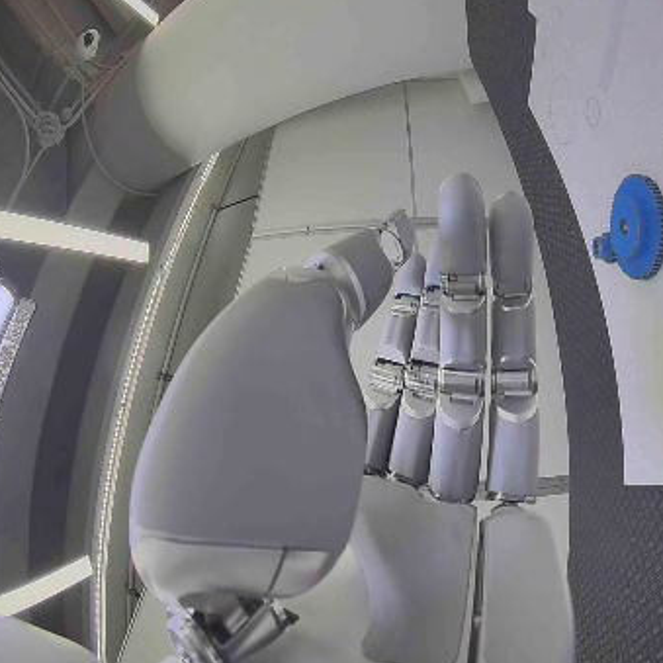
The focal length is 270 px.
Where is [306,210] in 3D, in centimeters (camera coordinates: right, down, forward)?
(-13.1, -49.4, 129.2)

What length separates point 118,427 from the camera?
118.4cm

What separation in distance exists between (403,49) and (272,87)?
629 mm

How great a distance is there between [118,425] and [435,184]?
6.341 ft

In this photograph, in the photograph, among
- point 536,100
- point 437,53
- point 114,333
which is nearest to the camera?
point 536,100

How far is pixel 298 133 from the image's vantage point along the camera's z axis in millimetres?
1477

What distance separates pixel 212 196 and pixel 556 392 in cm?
241.2

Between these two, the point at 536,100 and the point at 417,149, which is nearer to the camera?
the point at 536,100

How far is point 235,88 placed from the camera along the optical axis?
3.390 feet

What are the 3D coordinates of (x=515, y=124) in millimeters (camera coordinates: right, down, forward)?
(289, -260, 307)

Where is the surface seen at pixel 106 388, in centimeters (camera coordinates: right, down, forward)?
(-128.7, 26.9, 119.7)

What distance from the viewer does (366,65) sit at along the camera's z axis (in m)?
0.976

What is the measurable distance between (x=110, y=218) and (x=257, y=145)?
4.165ft

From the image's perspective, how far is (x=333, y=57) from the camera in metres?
0.944

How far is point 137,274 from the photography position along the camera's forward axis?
137.0 cm

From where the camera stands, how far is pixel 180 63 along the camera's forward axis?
0.869 metres

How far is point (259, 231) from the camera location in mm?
1349

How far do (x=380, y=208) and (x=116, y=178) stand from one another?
1.713 metres

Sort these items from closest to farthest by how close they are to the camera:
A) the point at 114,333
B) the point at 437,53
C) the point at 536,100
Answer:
the point at 536,100, the point at 437,53, the point at 114,333

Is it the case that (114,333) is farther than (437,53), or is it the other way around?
(114,333)

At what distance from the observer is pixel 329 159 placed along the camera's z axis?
1.337 m

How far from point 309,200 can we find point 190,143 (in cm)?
76.9
